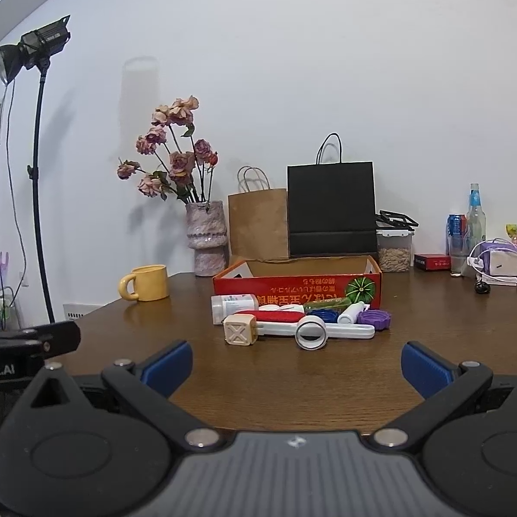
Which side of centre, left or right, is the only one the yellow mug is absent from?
right
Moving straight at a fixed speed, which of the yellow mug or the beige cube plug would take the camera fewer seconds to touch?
the beige cube plug
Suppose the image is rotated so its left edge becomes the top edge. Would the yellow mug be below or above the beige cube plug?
above
